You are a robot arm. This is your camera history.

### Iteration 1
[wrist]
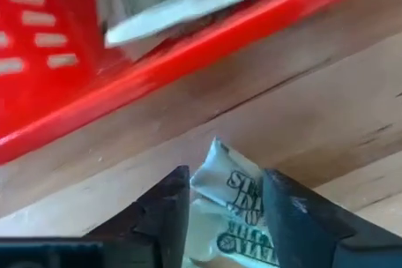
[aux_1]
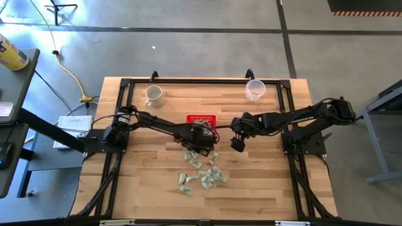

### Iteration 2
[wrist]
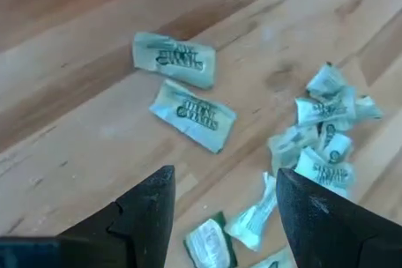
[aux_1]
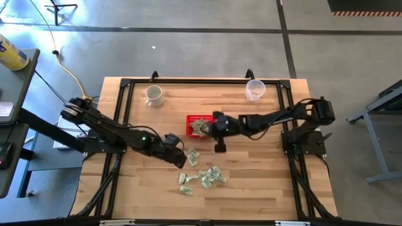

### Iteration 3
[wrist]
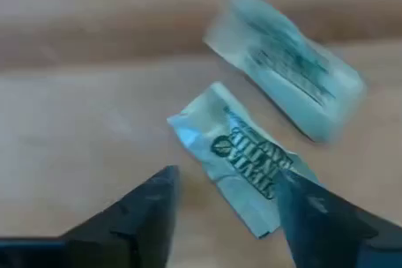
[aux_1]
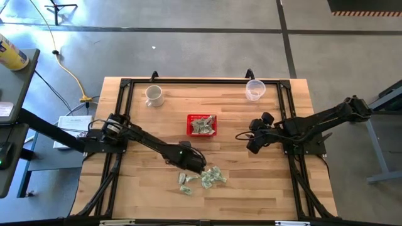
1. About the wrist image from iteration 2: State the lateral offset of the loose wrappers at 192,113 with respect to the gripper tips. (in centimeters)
1.8 cm to the left, roughly.
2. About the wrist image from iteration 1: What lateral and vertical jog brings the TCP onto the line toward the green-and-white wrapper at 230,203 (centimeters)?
0.0 cm to the right and 0.7 cm down should do it.
